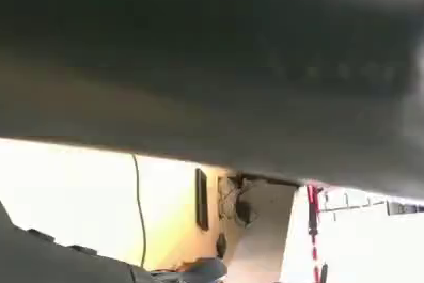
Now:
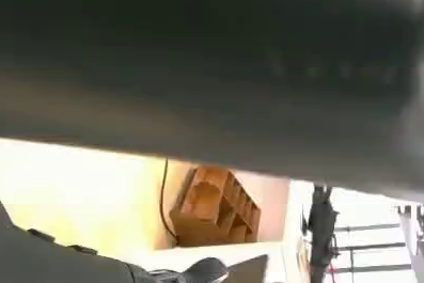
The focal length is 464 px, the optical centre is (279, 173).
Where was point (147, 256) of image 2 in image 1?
out of view
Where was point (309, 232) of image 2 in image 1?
out of view
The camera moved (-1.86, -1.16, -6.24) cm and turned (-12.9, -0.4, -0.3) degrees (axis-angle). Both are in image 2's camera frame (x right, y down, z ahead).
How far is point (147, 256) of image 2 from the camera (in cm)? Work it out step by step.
Same point in image 1: out of view, so can't triangulate
Depth ≈ 82.3 cm
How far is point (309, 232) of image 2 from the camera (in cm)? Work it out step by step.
Same point in image 1: out of view, so can't triangulate
Depth ≈ 102.4 cm
